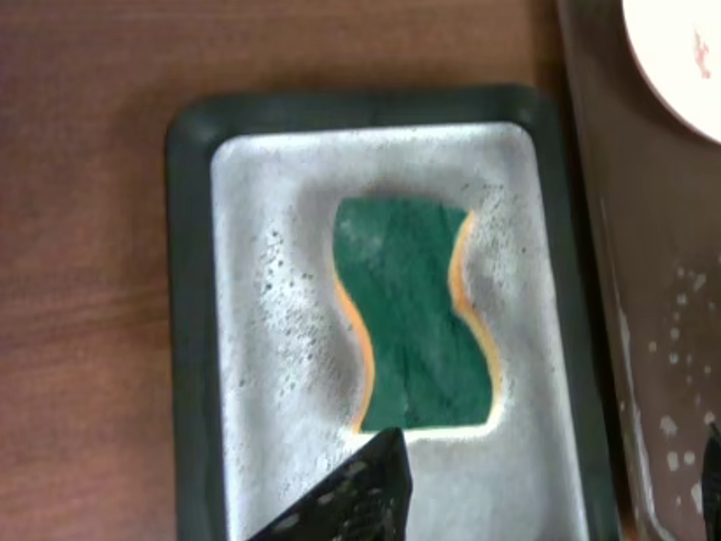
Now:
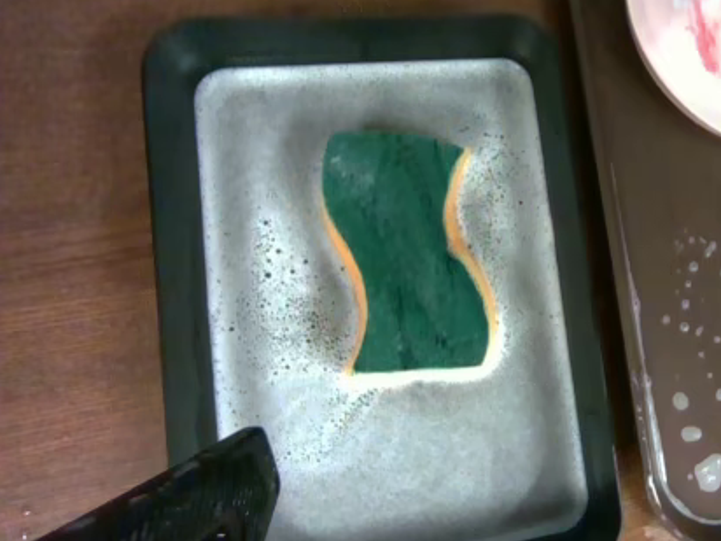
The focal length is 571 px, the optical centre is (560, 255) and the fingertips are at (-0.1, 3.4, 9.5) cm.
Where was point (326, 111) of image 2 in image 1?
[337, 174]
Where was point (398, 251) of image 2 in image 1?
[404, 312]
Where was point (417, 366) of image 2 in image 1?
[422, 425]
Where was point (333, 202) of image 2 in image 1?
[342, 264]
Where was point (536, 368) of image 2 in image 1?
[537, 419]
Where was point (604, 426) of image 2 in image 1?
[607, 483]
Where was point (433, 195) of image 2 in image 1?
[438, 257]
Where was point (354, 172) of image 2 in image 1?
[363, 236]
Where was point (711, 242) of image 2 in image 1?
[700, 275]
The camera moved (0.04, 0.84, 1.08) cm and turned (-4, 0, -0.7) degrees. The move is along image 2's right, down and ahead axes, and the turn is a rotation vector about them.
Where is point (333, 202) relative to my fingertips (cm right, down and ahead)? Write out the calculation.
Same point in image 1: (342, 264)
Lens distortion: small
With the camera's turn undone = (342, 264) rotated by (4, 0, 0.7) degrees = (342, 221)
Disparity in y = 221 - 202 = 19 px
Pixels from centre = 221 - 255 = -34 px
Depth = (focal length * move down - pixels from centre * move ahead) / disparity = (571 * 0.84 - (-34) * 1.08) / 19 = (479.64 - (-36.72)) / 19 = 516.36 / 19 = 27.2 cm
Right of the camera = (x - centre x) * depth / focal length = (333 - 560) * 27.2 / 571 = -10.8 cm
Down from the camera = (y - centre y) * depth / focal length = (202 - 255) * 27.2 / 571 = -2.5 cm
From the fingertips = (right, down, depth) - fingertips = (-10.8, -2.5, 27.2) - (-0.1, 3.4, 9.5) = (-10.7, -5.9, 17.7) cm
Would closing now pinch that exact spot? no
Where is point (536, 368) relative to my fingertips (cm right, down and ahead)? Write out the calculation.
Same point in image 1: (537, 419)
Lens distortion: small
With the camera's turn undone = (537, 419) rotated by (4, 0, 0.7) degrees = (536, 376)
Disparity in y = 376 - 368 = 8 px, too small to triangulate
Estimated depth: about 30.3 cm
Right of the camera = (x - centre x) * depth / focal length = (536 - 560) * 30.3 / 571 = -1.3 cm
Down from the camera = (y - centre y) * depth / focal length = (368 - 255) * 30.3 / 571 = 6.0 cm
From the fingertips = (right, down, depth) - fingertips = (-1.3, 6.0, 30.3) - (-0.1, 3.4, 9.5) = (-1.2, 2.6, 20.8) cm
Would closing now pinch that exact spot? no
